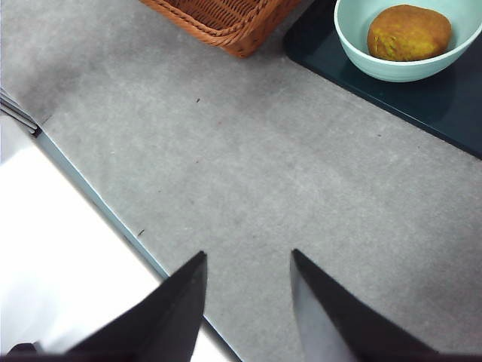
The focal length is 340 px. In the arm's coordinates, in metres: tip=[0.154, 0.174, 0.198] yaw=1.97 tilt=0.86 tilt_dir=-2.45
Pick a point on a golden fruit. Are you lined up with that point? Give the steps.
Golden fruit: at (409, 32)
Where the gripper would land if lowered straight down: (315, 306)
Error right in the picture ≈ 0.102 m
Error up in the picture ≈ 0.214 m
Picture right, in the arm's axes = (cos(yaw), sin(yaw)) = (cos(1.97), sin(1.97)) = (-0.389, 0.921)
Picture up, in the arm's axes = (-sin(yaw), cos(yaw)) = (-0.921, -0.389)
Move = error right * picture right + error up * picture up = 0.102 * (-0.389, 0.921) + 0.214 * (-0.921, -0.389) = (-0.237, 0.011) m
Target = tip + move = (0.154, 0.174) + (-0.237, 0.011) = (-0.083, 0.185) m
Distance to move = sqrt((-0.237)^2 + 0.011^2) = 0.237 m
Lined up (within 0.02 m)? 0.237 >= 0.02, so no
